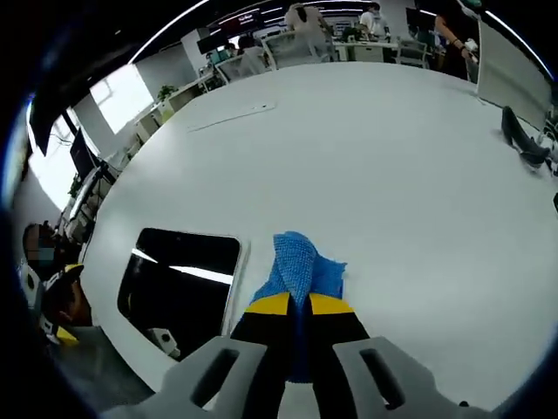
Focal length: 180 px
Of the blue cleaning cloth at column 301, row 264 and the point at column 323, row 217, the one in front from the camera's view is the blue cleaning cloth at column 301, row 264.
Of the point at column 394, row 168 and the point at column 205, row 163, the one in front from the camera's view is the point at column 394, row 168.
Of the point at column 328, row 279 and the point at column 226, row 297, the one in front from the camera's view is the point at column 328, row 279.
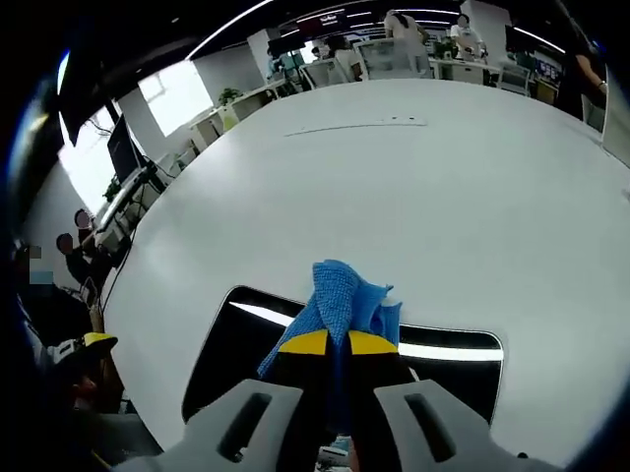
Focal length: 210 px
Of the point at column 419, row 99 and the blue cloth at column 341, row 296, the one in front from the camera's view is the blue cloth at column 341, row 296.
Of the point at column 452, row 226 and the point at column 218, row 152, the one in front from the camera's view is the point at column 452, row 226.
